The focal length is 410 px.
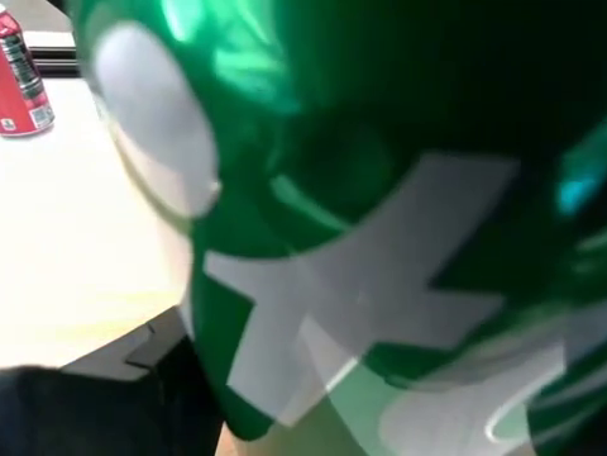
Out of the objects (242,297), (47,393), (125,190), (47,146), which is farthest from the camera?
(47,146)

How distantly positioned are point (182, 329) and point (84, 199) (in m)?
0.386

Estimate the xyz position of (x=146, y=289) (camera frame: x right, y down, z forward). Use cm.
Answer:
(-12.1, 4.8, 32.9)

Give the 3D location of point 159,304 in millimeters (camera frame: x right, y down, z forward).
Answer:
(-107, 58, 319)

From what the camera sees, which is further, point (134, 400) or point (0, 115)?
point (0, 115)

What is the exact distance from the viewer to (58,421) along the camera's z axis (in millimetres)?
42

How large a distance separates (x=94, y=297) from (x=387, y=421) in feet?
1.029

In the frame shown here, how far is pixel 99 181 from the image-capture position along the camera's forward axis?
0.429 meters

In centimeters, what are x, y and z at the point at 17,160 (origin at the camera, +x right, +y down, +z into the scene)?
(-29.6, -7.0, 44.8)

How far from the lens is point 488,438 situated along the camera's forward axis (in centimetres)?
6.2

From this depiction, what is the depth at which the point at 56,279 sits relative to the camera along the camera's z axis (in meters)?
0.336

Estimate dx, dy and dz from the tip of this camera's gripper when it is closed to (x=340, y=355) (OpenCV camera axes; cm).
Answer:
(-1.4, 0.0, -4.9)

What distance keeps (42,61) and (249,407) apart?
0.676 m

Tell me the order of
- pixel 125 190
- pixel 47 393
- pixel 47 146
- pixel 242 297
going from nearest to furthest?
pixel 47 393, pixel 242 297, pixel 125 190, pixel 47 146

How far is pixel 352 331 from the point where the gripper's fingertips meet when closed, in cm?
5.3

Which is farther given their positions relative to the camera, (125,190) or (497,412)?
(125,190)

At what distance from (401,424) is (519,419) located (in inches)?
0.72

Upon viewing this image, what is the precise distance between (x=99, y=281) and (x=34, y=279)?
4.9 cm

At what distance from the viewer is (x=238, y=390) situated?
0.070m

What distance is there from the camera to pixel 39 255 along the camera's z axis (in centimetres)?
35.3

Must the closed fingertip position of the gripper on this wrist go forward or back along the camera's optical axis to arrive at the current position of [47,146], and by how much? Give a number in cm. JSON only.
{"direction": "forward", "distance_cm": 36.2}

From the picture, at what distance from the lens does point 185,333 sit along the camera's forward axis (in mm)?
73

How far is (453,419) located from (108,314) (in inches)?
11.89

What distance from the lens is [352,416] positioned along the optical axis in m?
0.063

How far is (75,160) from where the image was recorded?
45.4 centimetres

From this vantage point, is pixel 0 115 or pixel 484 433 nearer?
pixel 484 433
